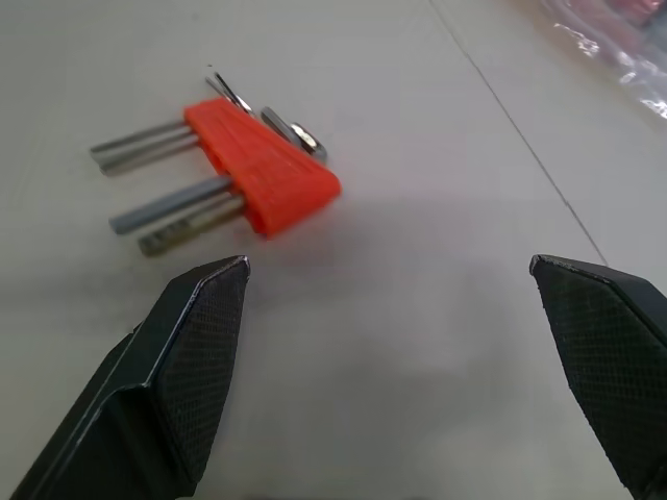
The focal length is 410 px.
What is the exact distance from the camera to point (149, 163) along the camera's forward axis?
11.8 cm

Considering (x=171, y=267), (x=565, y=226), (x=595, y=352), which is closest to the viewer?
(x=595, y=352)

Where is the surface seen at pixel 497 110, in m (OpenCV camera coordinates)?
(0.085, -0.071, 0.207)

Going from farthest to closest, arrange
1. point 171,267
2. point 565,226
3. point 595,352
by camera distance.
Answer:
point 565,226 → point 171,267 → point 595,352

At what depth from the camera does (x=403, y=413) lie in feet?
0.335

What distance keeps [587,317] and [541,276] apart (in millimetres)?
21

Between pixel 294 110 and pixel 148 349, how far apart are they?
0.368 feet

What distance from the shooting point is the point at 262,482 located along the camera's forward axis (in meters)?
0.078

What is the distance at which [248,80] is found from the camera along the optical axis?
0.495ft

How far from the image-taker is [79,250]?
0.322 ft

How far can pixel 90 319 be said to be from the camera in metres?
0.089

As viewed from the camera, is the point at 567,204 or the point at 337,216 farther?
the point at 567,204

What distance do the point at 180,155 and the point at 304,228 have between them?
0.043 metres

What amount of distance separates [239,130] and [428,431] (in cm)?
10.3

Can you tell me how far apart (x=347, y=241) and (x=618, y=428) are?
8.1 centimetres

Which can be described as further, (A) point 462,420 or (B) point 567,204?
(B) point 567,204

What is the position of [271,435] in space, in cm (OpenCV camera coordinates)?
(-1.2, 3.8, 8.5)

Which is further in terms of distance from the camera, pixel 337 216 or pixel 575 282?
pixel 337 216

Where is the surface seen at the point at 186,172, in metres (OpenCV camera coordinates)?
(-0.042, -0.023, 0.121)

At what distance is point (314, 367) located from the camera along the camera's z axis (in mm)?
100

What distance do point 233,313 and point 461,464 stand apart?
0.211 ft

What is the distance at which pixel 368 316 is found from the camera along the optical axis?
0.116 meters

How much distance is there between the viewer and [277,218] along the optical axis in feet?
0.394
